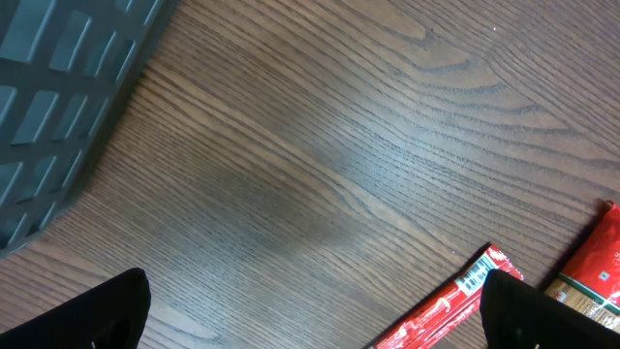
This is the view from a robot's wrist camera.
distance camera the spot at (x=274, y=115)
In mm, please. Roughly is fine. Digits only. 231
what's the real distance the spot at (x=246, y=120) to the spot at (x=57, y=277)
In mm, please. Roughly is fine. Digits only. 196
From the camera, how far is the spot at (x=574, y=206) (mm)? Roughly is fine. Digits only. 243
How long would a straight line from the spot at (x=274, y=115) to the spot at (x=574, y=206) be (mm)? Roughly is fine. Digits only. 243
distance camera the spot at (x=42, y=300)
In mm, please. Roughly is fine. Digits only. 248
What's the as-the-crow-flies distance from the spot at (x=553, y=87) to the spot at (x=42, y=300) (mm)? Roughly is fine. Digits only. 428
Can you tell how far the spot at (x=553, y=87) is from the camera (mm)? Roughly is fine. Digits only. 231
